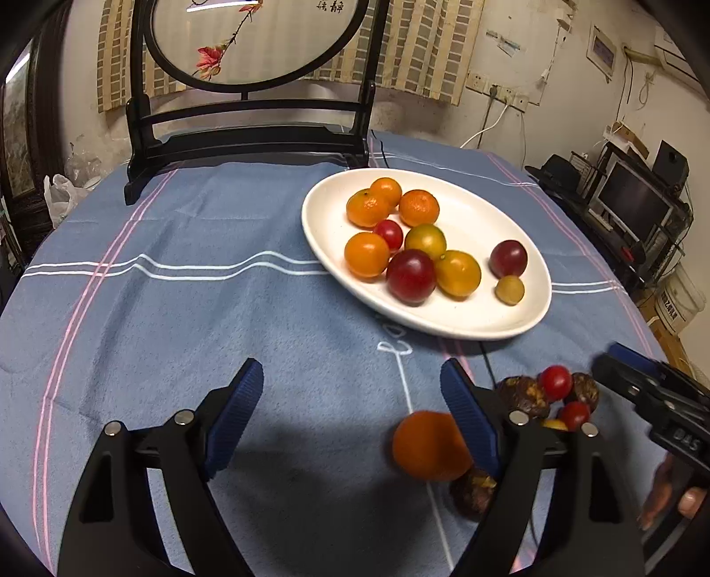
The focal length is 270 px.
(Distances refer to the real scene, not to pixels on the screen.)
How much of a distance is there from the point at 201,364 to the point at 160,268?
4.27 inches

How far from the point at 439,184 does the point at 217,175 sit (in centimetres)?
30.1

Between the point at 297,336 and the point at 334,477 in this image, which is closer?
the point at 334,477

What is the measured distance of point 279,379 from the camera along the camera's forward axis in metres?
0.157

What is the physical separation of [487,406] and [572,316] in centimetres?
26.5

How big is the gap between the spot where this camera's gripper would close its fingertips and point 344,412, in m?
0.041

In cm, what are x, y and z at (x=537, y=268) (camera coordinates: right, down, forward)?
(19.7, -2.5, 23.9)

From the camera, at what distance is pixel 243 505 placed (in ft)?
0.334

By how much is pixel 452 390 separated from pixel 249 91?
39.8 centimetres

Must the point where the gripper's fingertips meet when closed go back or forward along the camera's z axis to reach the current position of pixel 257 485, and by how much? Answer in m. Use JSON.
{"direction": "back", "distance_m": 0.019}

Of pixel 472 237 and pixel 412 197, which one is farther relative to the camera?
pixel 472 237

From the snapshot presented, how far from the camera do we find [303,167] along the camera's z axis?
373 millimetres

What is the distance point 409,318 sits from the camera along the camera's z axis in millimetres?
160

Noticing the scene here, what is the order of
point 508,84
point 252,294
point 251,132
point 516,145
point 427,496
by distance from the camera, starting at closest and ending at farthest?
point 427,496
point 252,294
point 251,132
point 508,84
point 516,145

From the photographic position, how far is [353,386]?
0.530 feet

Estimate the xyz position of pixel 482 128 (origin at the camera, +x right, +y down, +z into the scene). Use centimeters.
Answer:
(57.7, -71.6, 94.2)

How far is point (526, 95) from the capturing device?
80.5 centimetres

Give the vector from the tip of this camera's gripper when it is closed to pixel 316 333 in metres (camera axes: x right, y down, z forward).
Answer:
(-0.023, -0.007, 0.052)

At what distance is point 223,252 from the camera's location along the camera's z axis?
0.740ft

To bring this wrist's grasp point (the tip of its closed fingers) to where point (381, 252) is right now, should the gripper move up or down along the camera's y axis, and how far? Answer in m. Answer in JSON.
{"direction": "up", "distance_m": 0.064}

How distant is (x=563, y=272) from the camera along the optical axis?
0.958 feet

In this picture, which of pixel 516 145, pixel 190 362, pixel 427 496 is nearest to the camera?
pixel 427 496

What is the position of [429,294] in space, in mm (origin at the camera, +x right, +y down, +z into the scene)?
(58, 2, 198)

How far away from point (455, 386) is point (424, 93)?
996 mm

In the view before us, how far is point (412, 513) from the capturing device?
111mm

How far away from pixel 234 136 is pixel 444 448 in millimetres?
420

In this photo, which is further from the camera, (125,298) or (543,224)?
(543,224)
